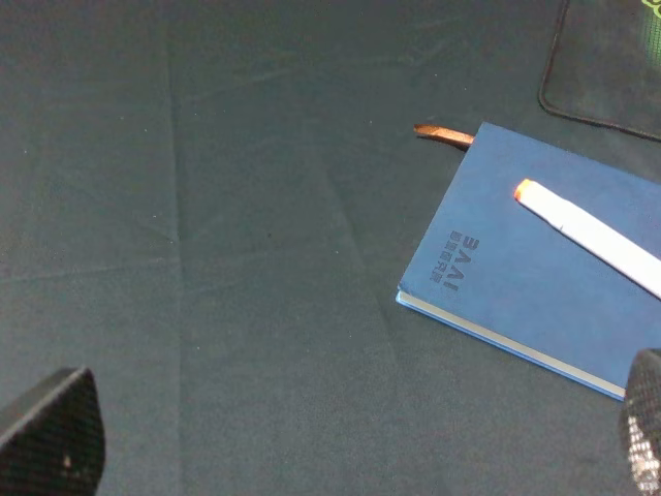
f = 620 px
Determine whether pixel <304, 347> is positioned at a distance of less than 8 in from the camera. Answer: No
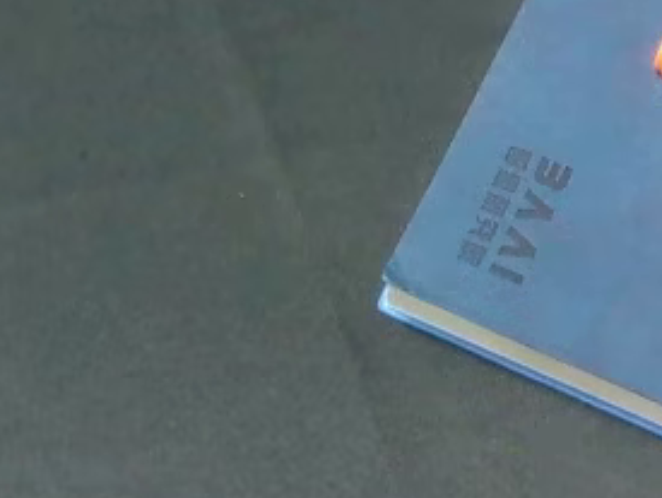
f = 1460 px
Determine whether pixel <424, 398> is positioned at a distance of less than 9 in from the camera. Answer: No
